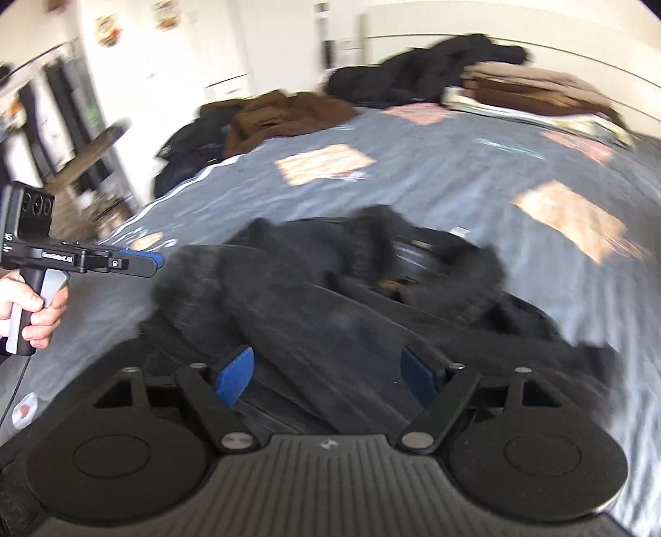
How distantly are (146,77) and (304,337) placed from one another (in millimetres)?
2019

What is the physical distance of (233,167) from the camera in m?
0.73

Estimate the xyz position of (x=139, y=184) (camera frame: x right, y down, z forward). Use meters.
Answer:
(-1.199, -0.596, 1.634)

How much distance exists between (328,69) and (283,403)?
6.222 ft

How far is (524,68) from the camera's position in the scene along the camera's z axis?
68.3 cm

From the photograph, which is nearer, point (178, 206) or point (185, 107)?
point (178, 206)

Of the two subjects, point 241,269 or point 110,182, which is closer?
point 241,269

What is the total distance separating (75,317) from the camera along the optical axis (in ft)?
1.27

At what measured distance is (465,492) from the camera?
0.04 meters

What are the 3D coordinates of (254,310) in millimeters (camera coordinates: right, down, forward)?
(-69, 31, 285)

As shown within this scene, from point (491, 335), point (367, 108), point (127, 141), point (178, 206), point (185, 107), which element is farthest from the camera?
point (185, 107)

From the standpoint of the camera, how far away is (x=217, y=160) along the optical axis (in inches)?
39.88

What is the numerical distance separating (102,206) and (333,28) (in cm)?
187.9

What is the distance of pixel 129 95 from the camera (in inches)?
52.14

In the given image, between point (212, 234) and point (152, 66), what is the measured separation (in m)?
1.76

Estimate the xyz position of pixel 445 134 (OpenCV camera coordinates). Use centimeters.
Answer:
(31.2, -37.4, 70.2)

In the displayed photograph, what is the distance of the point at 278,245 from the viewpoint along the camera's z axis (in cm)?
36.4

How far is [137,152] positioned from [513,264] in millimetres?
2012

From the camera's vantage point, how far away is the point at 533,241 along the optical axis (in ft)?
1.17

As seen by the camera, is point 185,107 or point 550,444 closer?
point 550,444

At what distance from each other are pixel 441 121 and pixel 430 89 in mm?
208

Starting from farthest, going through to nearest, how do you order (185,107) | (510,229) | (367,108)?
1. (185,107)
2. (367,108)
3. (510,229)

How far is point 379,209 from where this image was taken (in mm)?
388
